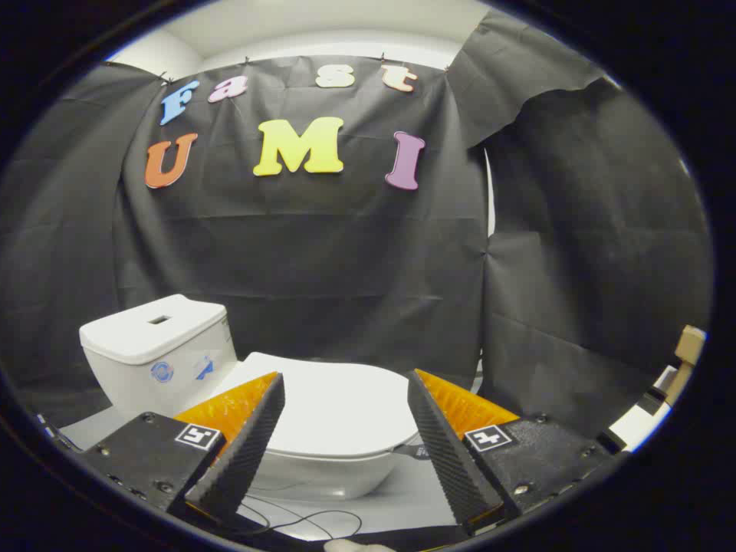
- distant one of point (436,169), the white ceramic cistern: Point (436,169)
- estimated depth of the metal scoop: No metal scoop in view
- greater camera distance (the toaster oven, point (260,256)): Toaster oven not found
